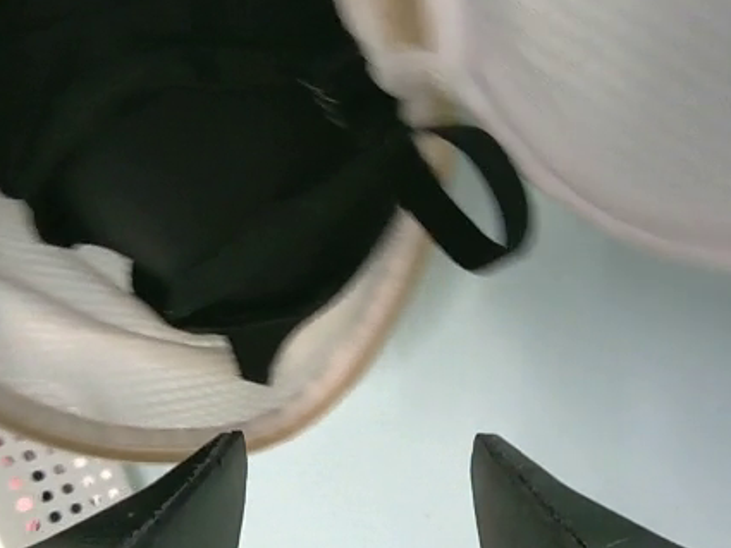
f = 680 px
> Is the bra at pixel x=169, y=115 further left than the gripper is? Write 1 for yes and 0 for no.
1
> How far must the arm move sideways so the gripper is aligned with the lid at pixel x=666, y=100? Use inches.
Something like 2.7 in to the right.
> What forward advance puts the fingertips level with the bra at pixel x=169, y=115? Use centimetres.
About 7.7 cm.
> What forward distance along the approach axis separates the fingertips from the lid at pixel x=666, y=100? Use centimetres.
5.9 cm or so.
